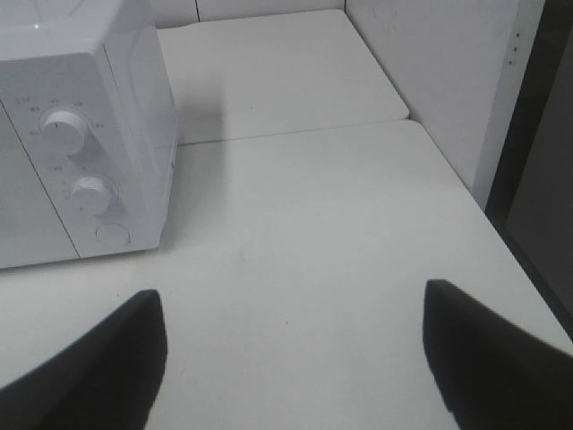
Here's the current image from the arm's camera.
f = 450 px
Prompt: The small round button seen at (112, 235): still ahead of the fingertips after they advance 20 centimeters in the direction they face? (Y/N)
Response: Y

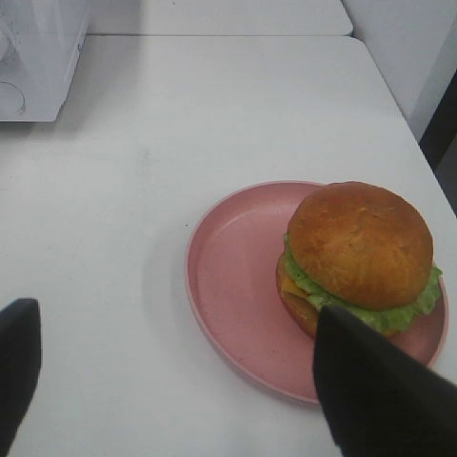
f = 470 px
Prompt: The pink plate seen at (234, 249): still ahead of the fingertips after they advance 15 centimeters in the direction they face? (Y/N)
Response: Y

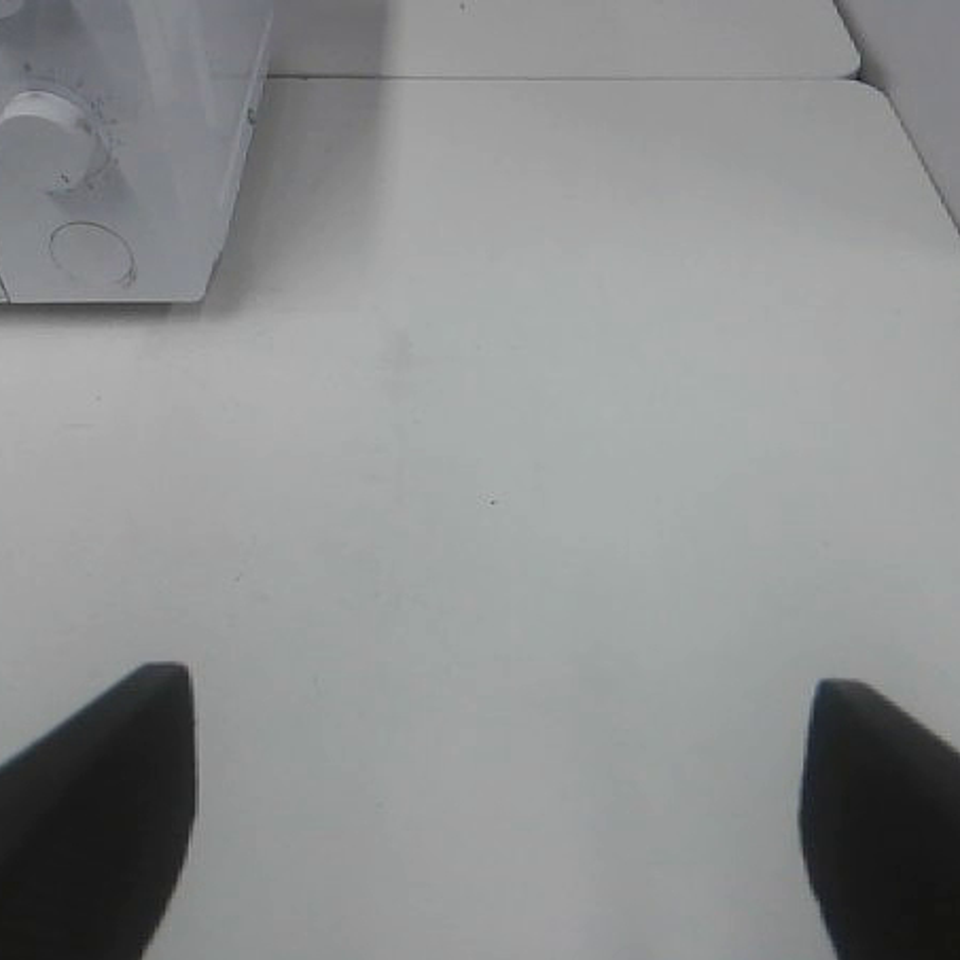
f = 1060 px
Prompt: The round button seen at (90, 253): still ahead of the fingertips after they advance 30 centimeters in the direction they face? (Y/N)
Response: Y

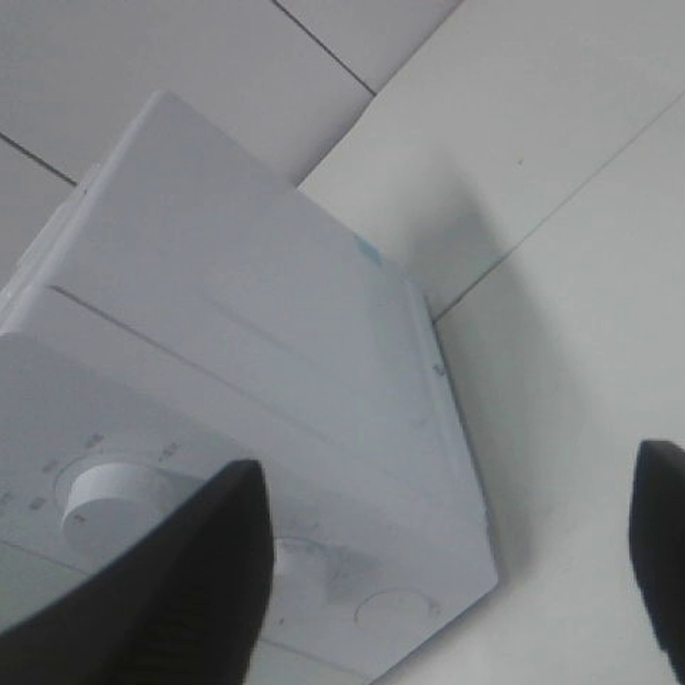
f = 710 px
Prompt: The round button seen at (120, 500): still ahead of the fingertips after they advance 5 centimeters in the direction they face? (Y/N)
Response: Y

